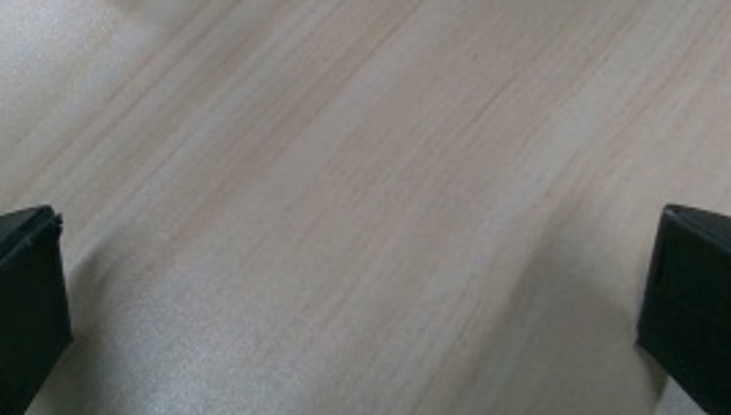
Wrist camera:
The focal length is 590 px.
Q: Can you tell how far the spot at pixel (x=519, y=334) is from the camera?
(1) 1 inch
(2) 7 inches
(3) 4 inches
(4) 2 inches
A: (3) 4 inches
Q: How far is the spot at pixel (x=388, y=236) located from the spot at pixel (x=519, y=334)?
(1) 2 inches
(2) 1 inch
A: (2) 1 inch
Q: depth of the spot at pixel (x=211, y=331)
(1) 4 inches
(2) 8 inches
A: (1) 4 inches
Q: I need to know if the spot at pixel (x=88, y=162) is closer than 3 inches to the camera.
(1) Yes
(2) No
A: (2) No
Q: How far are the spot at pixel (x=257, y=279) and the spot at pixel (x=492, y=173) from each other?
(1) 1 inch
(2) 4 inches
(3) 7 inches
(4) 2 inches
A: (4) 2 inches
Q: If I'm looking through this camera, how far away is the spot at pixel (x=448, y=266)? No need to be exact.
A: 4 inches
